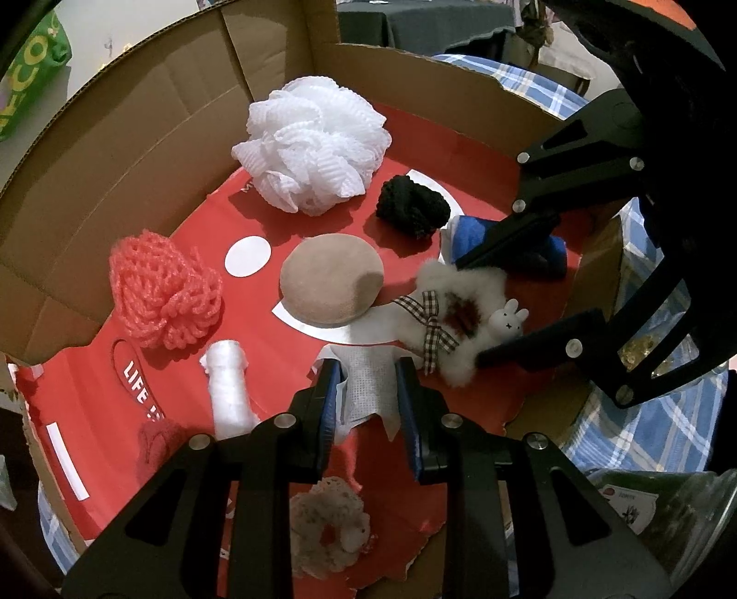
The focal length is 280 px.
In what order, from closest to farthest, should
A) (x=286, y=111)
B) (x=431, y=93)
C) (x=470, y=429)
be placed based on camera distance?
(x=470, y=429)
(x=286, y=111)
(x=431, y=93)

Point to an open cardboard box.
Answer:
(138, 138)

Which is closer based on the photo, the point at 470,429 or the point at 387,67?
the point at 470,429

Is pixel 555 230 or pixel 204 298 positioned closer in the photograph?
pixel 204 298

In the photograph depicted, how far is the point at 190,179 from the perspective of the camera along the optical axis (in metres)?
0.170

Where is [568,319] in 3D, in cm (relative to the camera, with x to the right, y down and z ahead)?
(7.6, 0.9, 8.7)

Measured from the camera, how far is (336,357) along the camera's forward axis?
0.121 metres

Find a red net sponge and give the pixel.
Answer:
(164,295)

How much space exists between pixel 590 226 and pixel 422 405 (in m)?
0.172

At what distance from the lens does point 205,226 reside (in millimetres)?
181

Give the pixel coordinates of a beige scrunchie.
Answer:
(330, 525)

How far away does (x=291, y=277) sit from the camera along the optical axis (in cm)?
14.6

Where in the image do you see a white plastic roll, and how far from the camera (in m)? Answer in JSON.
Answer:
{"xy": [228, 387], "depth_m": 0.106}

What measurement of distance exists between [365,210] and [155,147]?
0.152 metres

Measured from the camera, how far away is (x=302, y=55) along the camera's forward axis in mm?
168

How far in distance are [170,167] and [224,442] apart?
0.182m

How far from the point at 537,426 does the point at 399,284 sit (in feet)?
0.330

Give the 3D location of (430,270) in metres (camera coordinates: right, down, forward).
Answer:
(0.033, -0.012, 0.144)

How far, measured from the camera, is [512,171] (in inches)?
6.31

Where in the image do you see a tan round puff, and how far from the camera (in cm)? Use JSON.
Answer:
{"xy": [332, 286], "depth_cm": 14.4}

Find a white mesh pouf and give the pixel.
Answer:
(313, 148)

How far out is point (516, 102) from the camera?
0.122 metres

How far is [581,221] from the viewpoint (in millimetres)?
152
